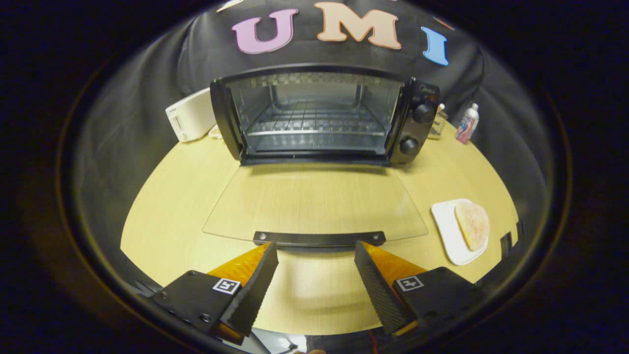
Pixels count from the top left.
pixel [310, 241] camera range (cm):
16.5
pixel [436, 209] depth value (cm):
22.1
camera depth of pixel [220, 205] (cm):
24.1
